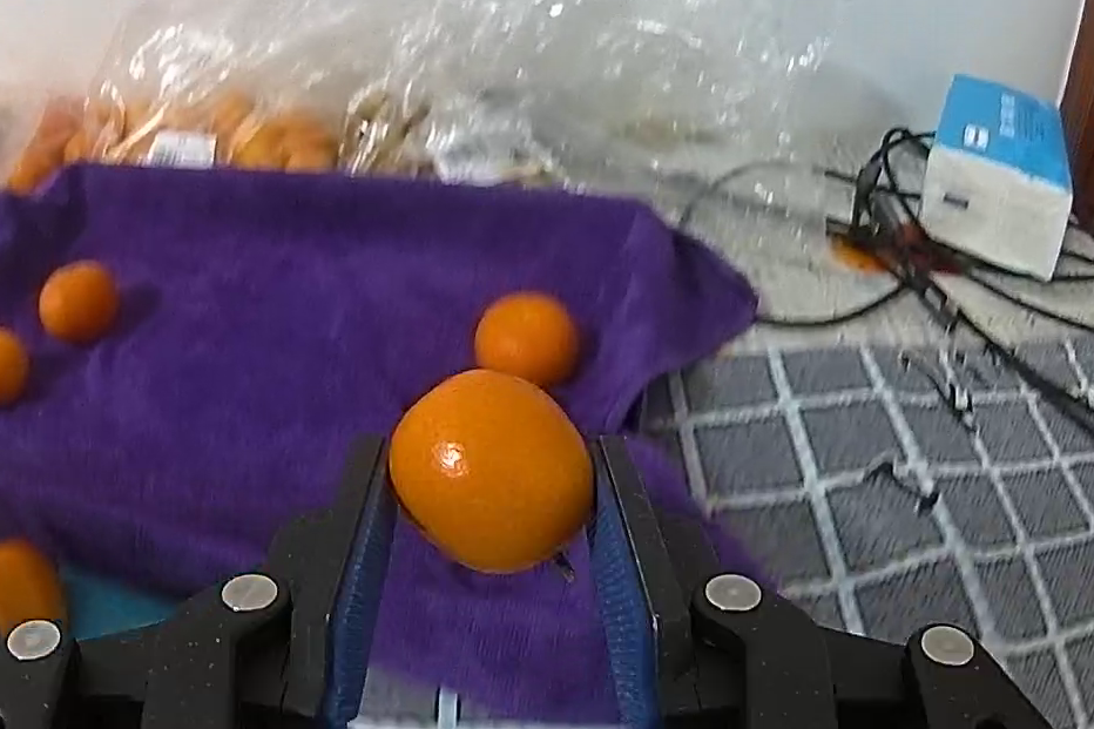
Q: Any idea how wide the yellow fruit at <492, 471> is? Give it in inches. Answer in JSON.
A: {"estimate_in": 1.1}
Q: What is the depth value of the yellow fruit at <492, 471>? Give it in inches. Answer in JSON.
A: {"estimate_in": 3.9}
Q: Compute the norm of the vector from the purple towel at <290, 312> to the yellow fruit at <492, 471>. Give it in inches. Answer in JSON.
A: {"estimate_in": 9.3}
